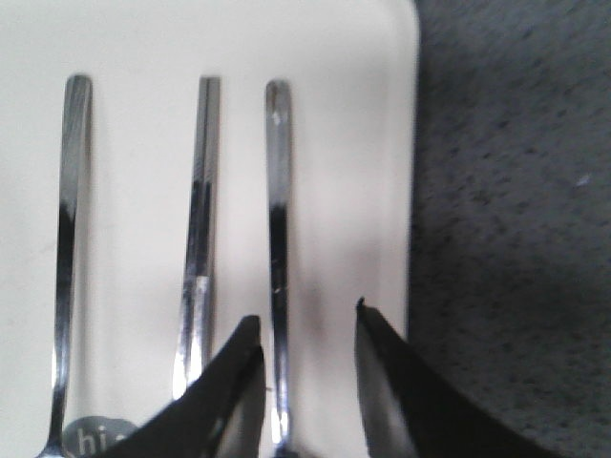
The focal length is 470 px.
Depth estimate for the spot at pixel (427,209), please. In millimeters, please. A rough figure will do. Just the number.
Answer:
178
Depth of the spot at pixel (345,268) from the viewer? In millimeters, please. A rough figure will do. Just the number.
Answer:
177
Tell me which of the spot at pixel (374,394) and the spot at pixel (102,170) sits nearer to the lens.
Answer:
spot at pixel (374,394)
